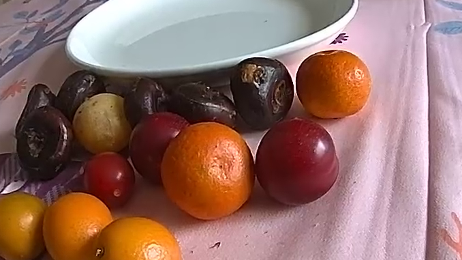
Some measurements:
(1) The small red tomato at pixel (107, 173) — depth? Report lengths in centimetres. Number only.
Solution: 21.3
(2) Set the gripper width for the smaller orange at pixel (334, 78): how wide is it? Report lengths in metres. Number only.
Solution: 0.045
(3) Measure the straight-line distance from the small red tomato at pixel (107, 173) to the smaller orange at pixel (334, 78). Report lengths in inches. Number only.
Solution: 5.4
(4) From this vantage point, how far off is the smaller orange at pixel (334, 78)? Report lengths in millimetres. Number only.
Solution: 231
